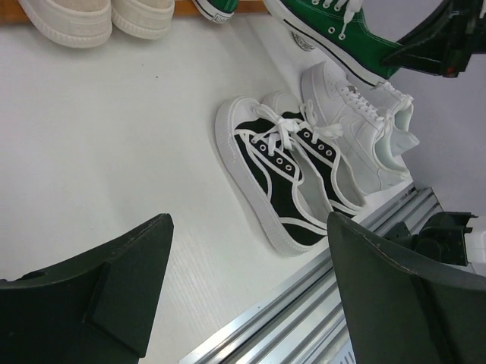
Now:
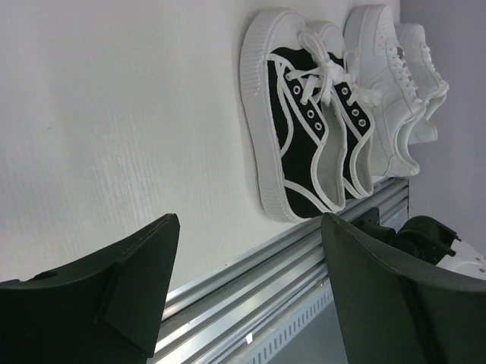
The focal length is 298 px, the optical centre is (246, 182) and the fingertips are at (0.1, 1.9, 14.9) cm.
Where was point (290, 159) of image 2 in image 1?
[277, 200]
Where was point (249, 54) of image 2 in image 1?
[220, 135]
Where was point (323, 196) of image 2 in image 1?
[313, 220]
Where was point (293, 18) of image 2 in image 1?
[245, 100]
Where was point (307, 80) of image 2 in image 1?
[269, 137]
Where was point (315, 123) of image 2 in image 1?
[285, 166]
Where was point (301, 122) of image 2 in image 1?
[273, 169]
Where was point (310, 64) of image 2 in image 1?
[269, 125]
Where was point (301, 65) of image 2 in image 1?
[262, 129]
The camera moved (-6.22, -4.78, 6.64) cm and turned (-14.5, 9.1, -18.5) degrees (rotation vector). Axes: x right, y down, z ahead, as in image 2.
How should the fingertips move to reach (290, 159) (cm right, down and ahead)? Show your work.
In image 1: (277, 200)
Lens distortion: small
With the camera's turn undone = (277, 200) rotated by (14.5, -9.1, 18.5) degrees = (235, 126)
Parallax in x = 235 - 290 = -55 px
Pixels from centre = 235 - 246 = -11 px
Depth = (focal length * move right - pixels from centre * move ahead) / parallax = (298 * (-6.22) - (-11) * 6.64) / (-55) = (-1853.56 - (-73.04)) / (-55) = -1780.52 / (-55) = 32.4 cm
Right of the camera = (x - centre x) * depth / focal length = (290 - 246) * 32.4 / 298 = 4.8 cm
Down from the camera = (y - centre y) * depth / focal length = (159 - 182) * 32.4 / 298 = -2.5 cm
Offset = (right, down, depth) - fingertips = (4.8, -2.5, 32.4) - (0.1, 1.9, 14.9) = (4.7, -4.4, 17.5) cm
Would closing now pinch that exact spot? no
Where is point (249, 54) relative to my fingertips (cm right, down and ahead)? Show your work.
In image 1: (220, 135)
Lens distortion: small
With the camera's turn undone = (220, 135) rotated by (14.5, -9.1, 18.5) degrees = (199, 37)
Parallax in x = 199 - 249 = -50 px
Pixels from centre = 199 - 246 = -47 px
Depth = (focal length * move right - pixels from centre * move ahead) / parallax = (298 * (-6.22) - (-47) * 6.64) / (-50) = (-1853.56 - (-312.08)) / (-50) = -1541.48 / (-50) = 30.8 cm
Right of the camera ~ 0.3 cm
Down from the camera ~ -13.4 cm
Offset = (right, down, depth) - fingertips = (0.3, -13.4, 30.8) - (0.1, 1.9, 14.9) = (0.2, -15.3, 15.9) cm
Would closing now pinch that exact spot? no
